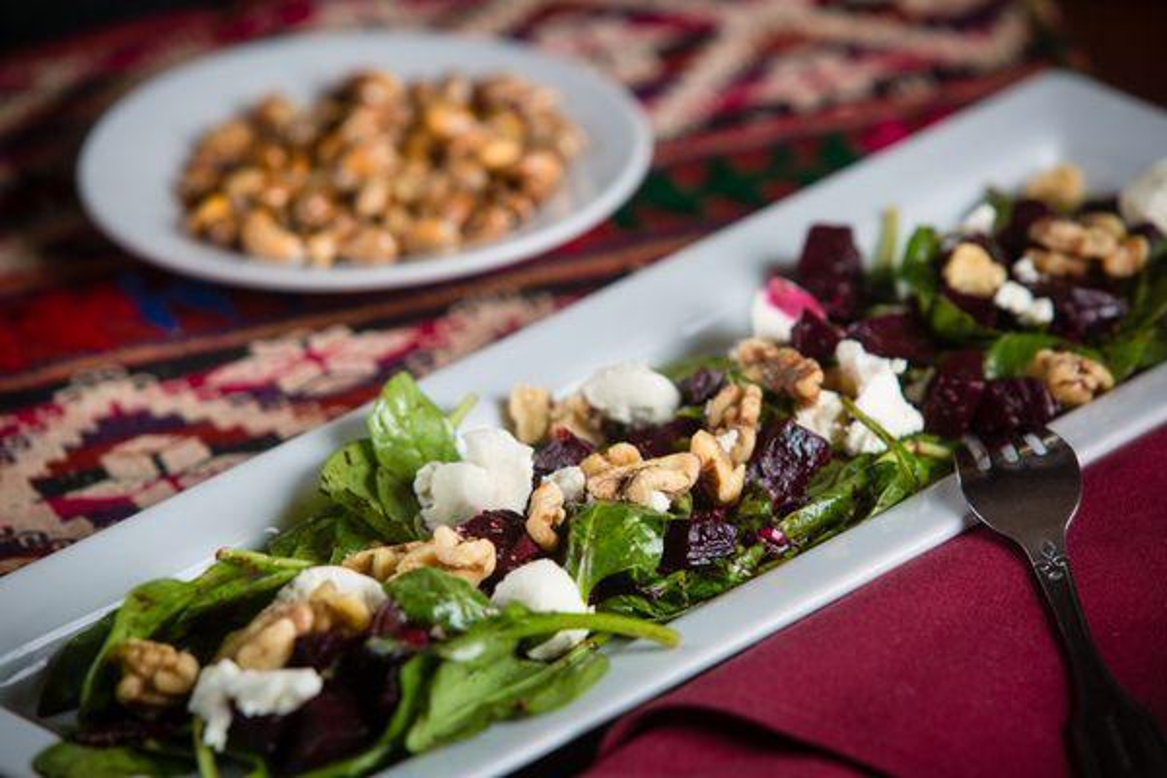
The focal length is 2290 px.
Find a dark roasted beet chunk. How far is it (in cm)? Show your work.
Pixel: (833, 271)
Endpoints: (821, 224), (845, 319)
Size in the image = √((845 - 821)² + (319 - 224)²) = 98 px
Actual size ≈ 2.4 cm
Depth = focal length · actual size / size in the image = 2290 · 2.4 / 98 = 56.1 cm
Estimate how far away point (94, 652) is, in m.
0.455
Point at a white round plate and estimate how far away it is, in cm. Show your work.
Pixel: (308, 70)
Endpoints: (78, 164), (650, 137)
Size in the image = √((650 - 78)² + (164 - 137)²) = 573 px
Actual size ≈ 16.5 cm
Depth = focal length · actual size / size in the image = 2290 · 16.5 / 573 = 65.9 cm
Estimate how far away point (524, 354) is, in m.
0.532
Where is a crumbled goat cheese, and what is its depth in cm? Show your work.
Pixel: (247, 695)
Endpoints: (187, 708), (321, 679)
Size in the image = √((321 - 187)² + (708 - 679)²) = 137 px
Actual size ≈ 2.6 cm
Depth = focal length · actual size / size in the image = 2290 · 2.6 / 137 = 43.5 cm
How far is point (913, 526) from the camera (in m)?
0.473
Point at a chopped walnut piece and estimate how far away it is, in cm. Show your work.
Pixel: (294, 625)
Endpoints: (216, 658), (362, 600)
Size in the image = √((362 - 216)² + (658 - 600)²) = 157 px
Actual size ≈ 3.0 cm
Depth = focal length · actual size / size in the image = 2290 · 3.0 / 157 = 43.8 cm
